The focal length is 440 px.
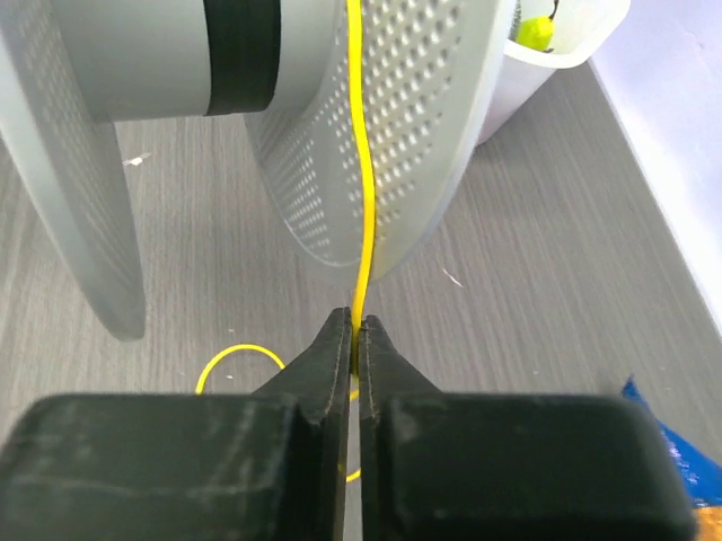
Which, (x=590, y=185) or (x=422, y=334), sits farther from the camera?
(x=590, y=185)

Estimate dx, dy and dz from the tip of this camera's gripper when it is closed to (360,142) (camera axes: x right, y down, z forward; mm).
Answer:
(2, -49, -42)

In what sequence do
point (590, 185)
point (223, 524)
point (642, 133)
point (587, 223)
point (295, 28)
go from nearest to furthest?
1. point (223, 524)
2. point (295, 28)
3. point (587, 223)
4. point (590, 185)
5. point (642, 133)

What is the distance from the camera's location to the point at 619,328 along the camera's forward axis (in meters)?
0.449

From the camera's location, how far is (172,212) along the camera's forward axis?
355 millimetres

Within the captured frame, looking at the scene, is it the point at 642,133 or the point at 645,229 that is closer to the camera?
the point at 645,229

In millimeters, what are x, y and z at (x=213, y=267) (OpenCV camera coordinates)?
(-117, -2, 346)

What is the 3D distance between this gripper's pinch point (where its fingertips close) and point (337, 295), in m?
0.221

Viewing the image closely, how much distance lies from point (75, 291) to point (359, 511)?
251 millimetres

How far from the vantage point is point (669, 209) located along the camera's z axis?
0.573 m

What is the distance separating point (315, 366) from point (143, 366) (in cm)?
25.2

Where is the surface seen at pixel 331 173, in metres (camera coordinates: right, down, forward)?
(-0.009, -0.028, 0.129)

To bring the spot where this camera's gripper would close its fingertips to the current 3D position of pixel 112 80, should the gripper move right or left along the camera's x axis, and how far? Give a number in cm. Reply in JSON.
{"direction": "left", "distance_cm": 5.4}

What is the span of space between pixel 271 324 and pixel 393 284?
113mm

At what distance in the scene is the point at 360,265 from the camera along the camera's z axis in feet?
0.408

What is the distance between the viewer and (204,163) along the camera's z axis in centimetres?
38.4

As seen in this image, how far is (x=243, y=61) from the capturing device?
110 millimetres

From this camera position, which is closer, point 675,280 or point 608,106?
point 675,280

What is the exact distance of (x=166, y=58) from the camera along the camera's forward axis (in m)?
0.102

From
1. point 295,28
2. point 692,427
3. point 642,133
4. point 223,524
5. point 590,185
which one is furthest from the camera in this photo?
point 642,133

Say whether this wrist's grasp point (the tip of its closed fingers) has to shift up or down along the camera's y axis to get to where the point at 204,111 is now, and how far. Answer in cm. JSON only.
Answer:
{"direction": "up", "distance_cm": 6.2}

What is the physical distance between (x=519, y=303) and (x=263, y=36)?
1.221 feet

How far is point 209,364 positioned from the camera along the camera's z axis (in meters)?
0.314

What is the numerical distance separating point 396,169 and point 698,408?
0.497 m

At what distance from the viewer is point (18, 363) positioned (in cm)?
27.9

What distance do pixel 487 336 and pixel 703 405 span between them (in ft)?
0.809

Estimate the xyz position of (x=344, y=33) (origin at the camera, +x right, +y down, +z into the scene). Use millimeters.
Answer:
(-4, -56, 104)
